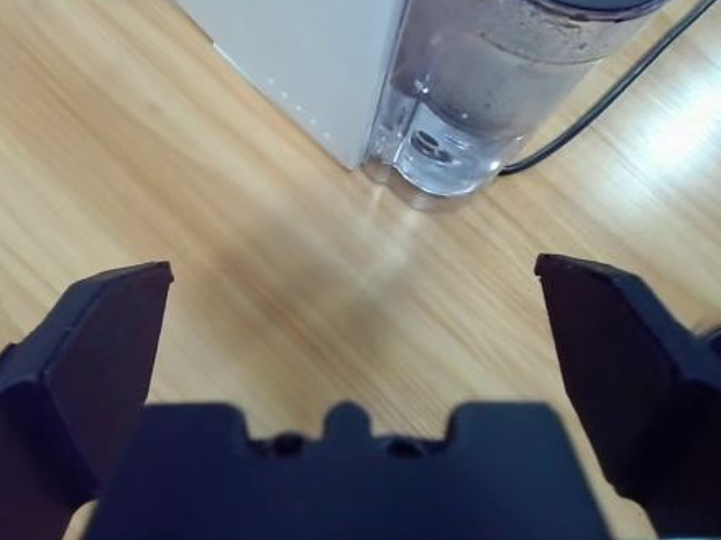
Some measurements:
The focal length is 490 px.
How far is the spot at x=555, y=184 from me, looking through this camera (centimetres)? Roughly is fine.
Somewhere near 33cm.

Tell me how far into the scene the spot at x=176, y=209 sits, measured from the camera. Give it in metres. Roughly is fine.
I'd say 0.29m.

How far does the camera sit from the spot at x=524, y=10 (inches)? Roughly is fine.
Close to 6in.

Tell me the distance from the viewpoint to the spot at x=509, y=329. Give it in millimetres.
That's 298mm.

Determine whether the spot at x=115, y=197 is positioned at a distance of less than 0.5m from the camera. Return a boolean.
True

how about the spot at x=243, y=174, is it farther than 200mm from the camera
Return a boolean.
True

